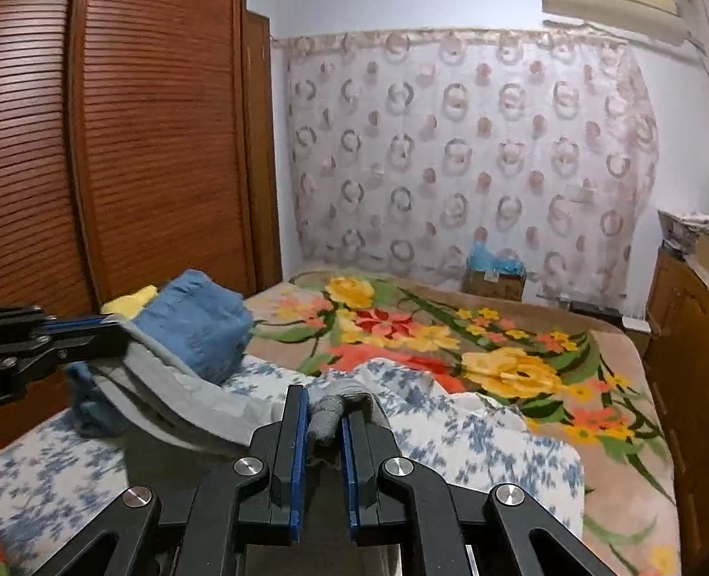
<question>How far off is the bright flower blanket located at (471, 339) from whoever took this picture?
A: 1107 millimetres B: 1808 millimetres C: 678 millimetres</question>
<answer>A</answer>
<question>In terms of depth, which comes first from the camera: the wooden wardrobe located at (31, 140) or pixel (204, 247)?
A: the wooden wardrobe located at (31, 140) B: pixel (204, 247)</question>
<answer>A</answer>
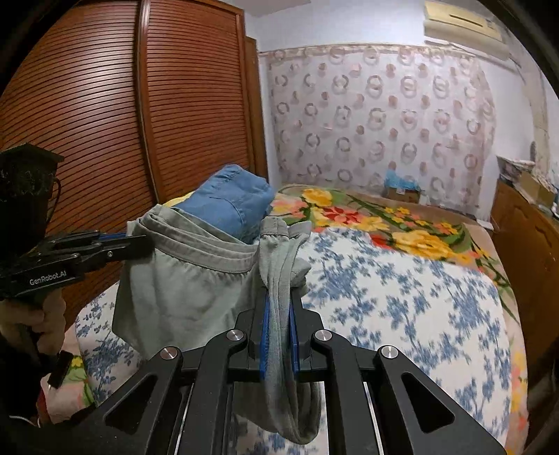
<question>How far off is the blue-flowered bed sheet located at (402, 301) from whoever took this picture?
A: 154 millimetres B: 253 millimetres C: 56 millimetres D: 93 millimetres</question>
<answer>B</answer>
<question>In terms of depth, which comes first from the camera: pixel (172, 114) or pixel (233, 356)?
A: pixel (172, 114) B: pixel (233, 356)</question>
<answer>B</answer>
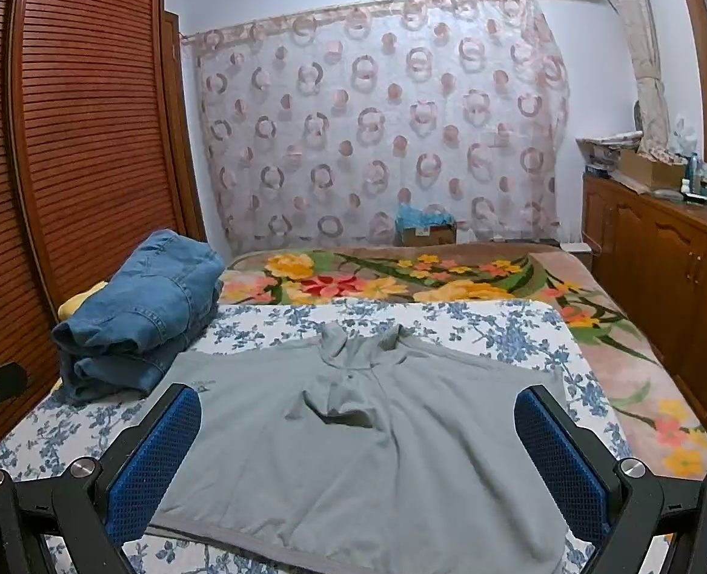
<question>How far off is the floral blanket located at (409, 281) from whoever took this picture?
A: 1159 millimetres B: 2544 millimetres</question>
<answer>A</answer>
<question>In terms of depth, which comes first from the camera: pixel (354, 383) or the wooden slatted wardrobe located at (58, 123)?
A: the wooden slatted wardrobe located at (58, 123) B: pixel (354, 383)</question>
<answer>B</answer>
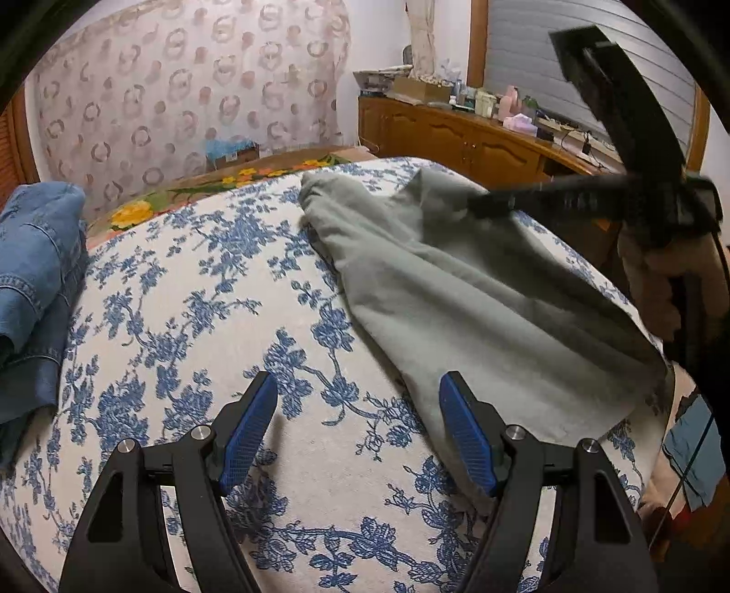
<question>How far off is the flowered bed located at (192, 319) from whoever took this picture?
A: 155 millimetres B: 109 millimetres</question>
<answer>A</answer>
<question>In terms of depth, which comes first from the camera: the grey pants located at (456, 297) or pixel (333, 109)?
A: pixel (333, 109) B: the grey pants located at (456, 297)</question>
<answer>B</answer>
